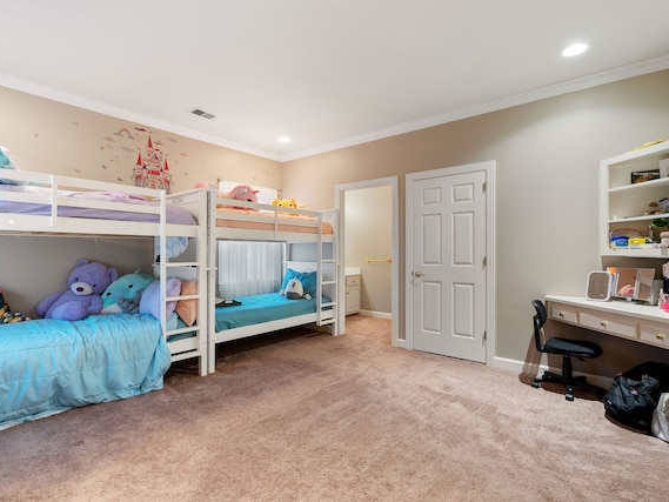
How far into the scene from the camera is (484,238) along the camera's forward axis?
11.6 feet

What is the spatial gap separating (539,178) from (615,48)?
1054 mm

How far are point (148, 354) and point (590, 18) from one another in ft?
12.6

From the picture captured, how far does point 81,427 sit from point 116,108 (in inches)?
117

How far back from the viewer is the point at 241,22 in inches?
87.5

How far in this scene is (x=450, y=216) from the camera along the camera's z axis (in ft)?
12.3

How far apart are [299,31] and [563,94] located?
2403 mm

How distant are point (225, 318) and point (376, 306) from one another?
3246mm

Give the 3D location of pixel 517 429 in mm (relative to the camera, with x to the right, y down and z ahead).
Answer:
(1173, 1147, 2276)

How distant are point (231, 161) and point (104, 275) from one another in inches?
84.8

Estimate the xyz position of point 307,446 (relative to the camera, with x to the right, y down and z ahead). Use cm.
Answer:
(-16, 113, 201)

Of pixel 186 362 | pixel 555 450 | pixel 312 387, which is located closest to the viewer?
pixel 555 450

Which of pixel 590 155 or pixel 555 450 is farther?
pixel 590 155

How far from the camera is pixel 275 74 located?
287 centimetres

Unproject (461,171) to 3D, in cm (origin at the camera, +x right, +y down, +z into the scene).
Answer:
(132, -83, 367)

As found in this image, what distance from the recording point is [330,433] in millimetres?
2159

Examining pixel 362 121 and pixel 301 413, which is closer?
pixel 301 413

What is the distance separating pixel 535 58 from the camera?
2.69 m

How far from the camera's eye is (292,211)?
4.03 m

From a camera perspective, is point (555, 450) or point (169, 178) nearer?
point (555, 450)

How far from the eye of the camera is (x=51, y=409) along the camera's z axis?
7.49ft

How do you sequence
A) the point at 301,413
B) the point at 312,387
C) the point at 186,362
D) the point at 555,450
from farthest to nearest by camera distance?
the point at 186,362
the point at 312,387
the point at 301,413
the point at 555,450

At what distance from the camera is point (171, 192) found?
13.0 feet
